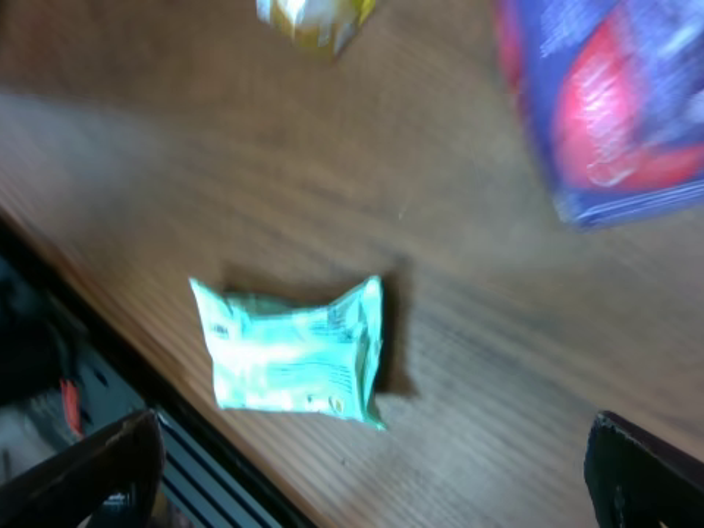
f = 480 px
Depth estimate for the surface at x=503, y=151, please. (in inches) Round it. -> Roughly 9in.
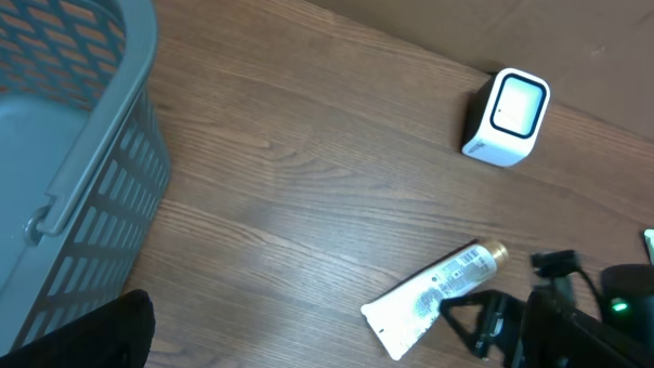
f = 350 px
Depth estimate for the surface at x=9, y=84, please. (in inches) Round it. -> Roughly 17in.
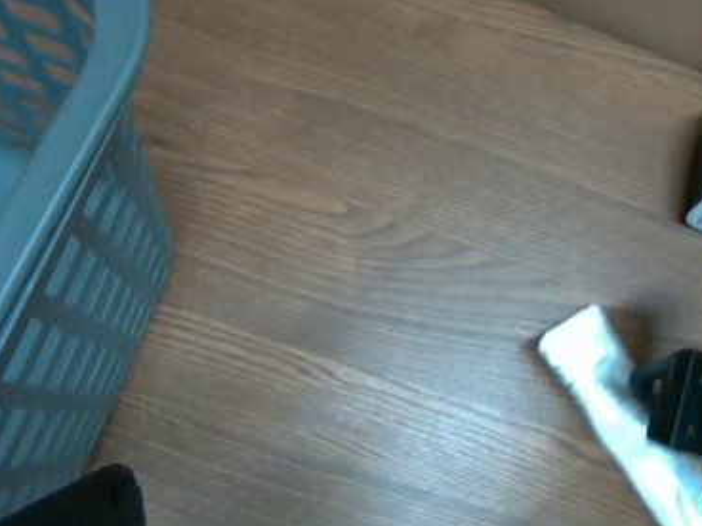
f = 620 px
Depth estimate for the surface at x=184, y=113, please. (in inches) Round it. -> Roughly 21in.
